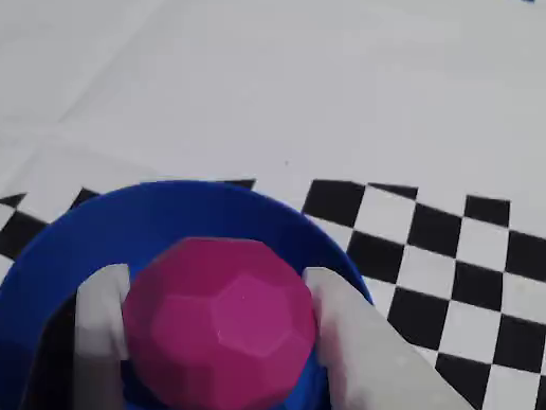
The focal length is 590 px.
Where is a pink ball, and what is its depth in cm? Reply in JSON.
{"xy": [220, 322], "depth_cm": 9.5}
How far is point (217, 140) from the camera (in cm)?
23.3
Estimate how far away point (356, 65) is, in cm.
26.6
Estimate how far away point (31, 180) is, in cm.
21.9
